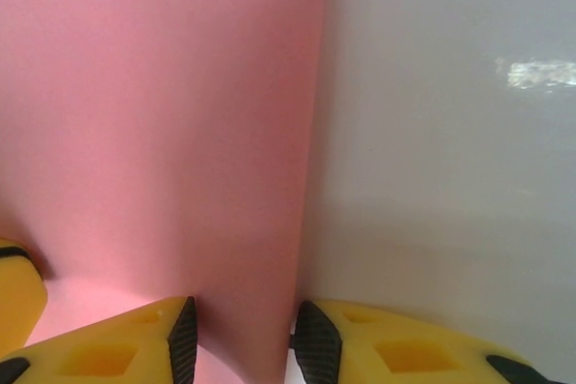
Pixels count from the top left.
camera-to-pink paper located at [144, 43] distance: 82 mm
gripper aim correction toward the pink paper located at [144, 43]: Left: 23 mm, up: 57 mm
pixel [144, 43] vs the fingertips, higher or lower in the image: Higher
